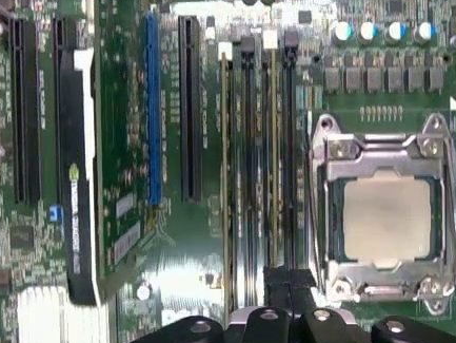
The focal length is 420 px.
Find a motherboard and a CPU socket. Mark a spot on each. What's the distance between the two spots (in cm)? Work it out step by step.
Motherboard: at (170, 115), depth ≈ 20.9 cm
CPU socket: at (384, 205), depth ≈ 20.4 cm
Offset across the image ≈ 11.5 cm
Depth offset = 20.9 - 20.4 = 0.5 cm
Straight-line distance = sqrt(offset across the image^2 + depth offset^2) = sqrt(11.5^2 + 0.5^2) = 11.5 cm
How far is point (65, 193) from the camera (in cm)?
14.0
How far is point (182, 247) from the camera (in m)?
0.210
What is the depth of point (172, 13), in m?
0.208
